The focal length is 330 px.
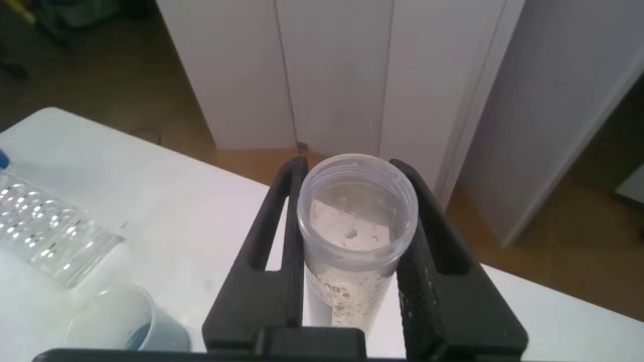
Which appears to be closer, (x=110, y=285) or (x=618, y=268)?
(x=110, y=285)

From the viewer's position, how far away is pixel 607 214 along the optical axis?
1.20 metres

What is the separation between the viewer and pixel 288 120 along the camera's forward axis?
1.45m

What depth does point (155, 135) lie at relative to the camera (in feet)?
5.99

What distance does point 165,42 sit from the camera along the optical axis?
8.243ft

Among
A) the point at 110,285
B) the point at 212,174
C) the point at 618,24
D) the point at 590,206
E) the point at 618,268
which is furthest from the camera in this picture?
the point at 590,206

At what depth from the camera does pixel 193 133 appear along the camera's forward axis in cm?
181.2

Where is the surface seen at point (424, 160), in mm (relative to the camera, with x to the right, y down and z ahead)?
(311, -72, 970)

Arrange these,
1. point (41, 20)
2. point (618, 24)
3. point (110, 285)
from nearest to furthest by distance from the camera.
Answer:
point (110, 285), point (618, 24), point (41, 20)

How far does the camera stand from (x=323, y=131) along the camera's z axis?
1404 mm

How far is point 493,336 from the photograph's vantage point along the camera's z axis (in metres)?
0.06

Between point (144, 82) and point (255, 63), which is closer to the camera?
point (255, 63)

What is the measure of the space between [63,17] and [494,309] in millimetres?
3704

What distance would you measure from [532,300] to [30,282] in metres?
0.63

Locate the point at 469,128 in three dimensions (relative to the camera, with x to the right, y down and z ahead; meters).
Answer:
(0.358, -0.135, 0.776)

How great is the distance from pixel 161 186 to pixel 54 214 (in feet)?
0.46

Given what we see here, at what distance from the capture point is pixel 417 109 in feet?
3.10

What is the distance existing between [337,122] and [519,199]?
703 millimetres

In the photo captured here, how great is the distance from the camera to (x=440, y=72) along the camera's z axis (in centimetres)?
79.2

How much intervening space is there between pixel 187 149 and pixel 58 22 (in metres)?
2.14

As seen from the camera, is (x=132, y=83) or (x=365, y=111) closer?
(x=365, y=111)

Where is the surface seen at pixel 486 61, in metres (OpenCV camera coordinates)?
(0.335, -0.246, 0.649)

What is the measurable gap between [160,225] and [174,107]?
1724 mm
